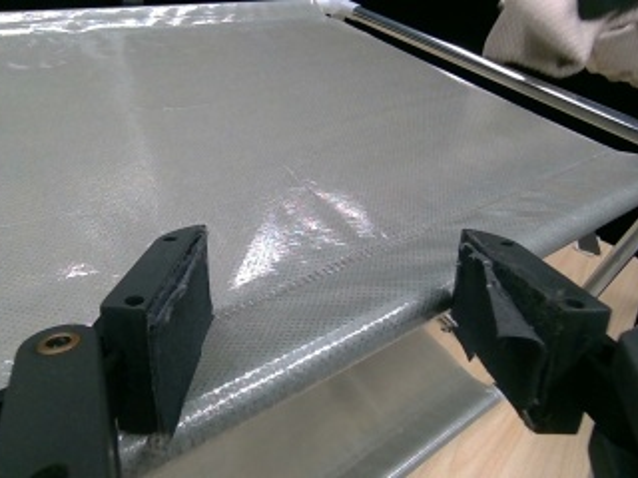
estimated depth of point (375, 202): 21.7cm
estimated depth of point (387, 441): 26.8cm
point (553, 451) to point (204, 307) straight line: 27.8cm
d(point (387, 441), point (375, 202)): 15.2cm
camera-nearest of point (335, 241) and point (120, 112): point (335, 241)
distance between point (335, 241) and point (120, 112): 17.2cm
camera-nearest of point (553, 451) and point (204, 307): point (204, 307)
